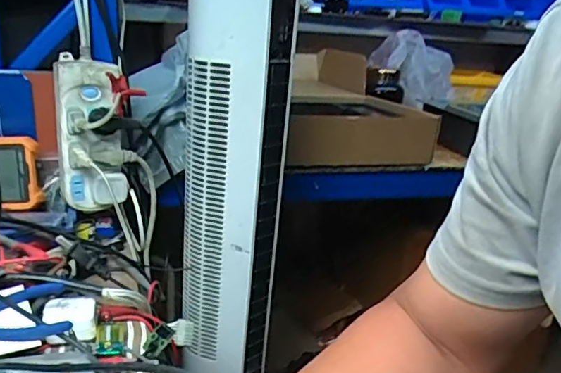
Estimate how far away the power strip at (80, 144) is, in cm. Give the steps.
Endpoints: (84, 57), (94, 212)
Real size ≈ 19.1 cm
Size in the image = √((94 − 84)² + (212 − 57)²) = 155 px
Focal length ≈ 530 px
Distance = focal length × real size ÷ size in the image = 530 × 19.1 ÷ 155 = 65.3 cm
